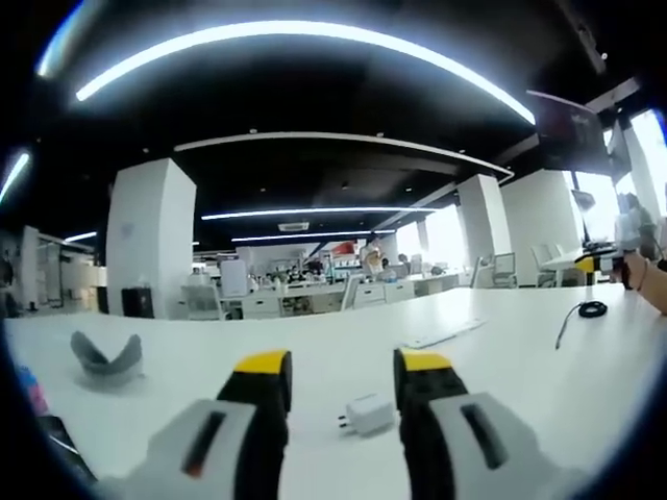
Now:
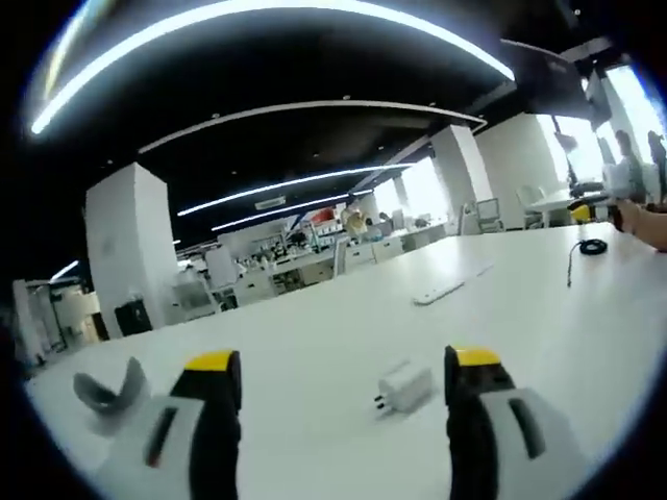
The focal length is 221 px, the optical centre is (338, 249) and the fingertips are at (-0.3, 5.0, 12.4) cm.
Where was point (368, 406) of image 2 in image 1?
[333, 425]
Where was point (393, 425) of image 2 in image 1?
[353, 444]
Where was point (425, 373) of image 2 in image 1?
[387, 406]
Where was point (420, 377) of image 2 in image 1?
[382, 408]
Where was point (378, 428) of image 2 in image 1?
[340, 445]
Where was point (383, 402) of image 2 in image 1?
[345, 422]
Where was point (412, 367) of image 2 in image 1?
[377, 399]
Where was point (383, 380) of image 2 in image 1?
[349, 405]
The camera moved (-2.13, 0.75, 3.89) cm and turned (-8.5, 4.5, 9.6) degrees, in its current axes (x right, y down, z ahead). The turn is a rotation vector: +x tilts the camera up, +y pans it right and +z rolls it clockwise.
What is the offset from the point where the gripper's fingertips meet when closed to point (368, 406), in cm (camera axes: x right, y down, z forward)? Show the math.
Match in image 1: (333, 425)
Lens distortion: too large to triangulate
Depth by eye ≈ 19.4 cm
Right of the camera ≈ 3.2 cm
Down from the camera ≈ 17.1 cm
From the fingertips = (right, down, depth) − fingertips = (3.2, 17.1, 19.4) − (-0.3, 5.0, 12.4) = (3.5, 12.1, 7.0) cm
If I closed now, would that point be between the fingertips? no
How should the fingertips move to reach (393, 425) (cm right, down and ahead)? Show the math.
Match in image 1: (353, 444)
Lens distortion: too large to triangulate
Depth by eye ≈ 15.6 cm
Right of the camera ≈ 5.2 cm
Down from the camera ≈ 16.8 cm
From the fingertips = (right, down, depth) − fingertips = (5.2, 16.8, 15.6) − (-0.3, 5.0, 12.4) = (5.5, 11.8, 3.2) cm
If I closed now, would that point be between the fingertips? no
